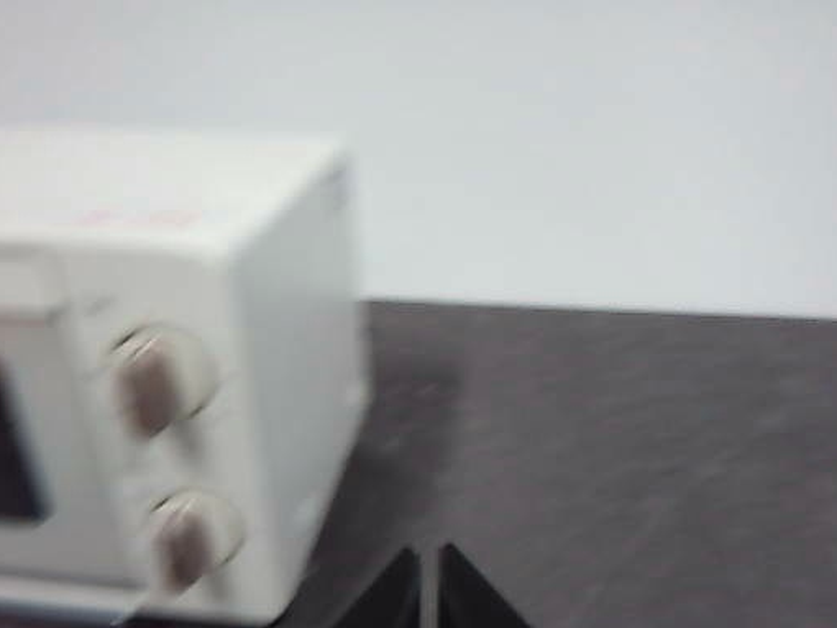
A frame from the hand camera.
How wide do my fingers need to spread to hold the knob at (166, 373)? (Unit: inches)
~1.3 in.
Let me know the depth of the knob at (166, 373). (Unit: inches)
~10.4 in.
